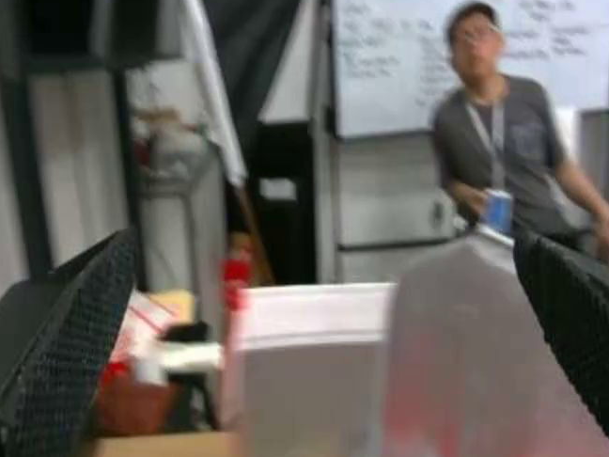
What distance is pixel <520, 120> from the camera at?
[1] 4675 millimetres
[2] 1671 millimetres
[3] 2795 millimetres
2
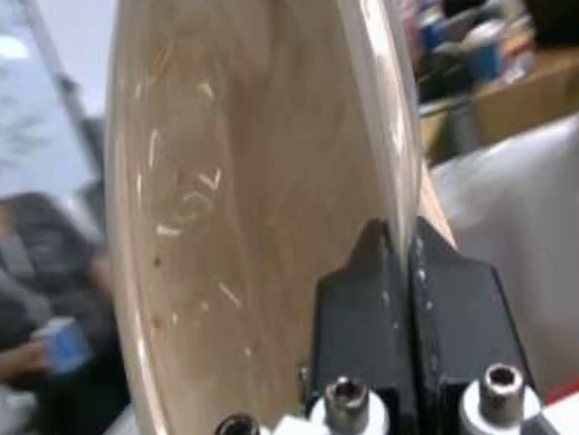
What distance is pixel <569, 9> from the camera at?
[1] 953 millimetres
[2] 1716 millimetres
2
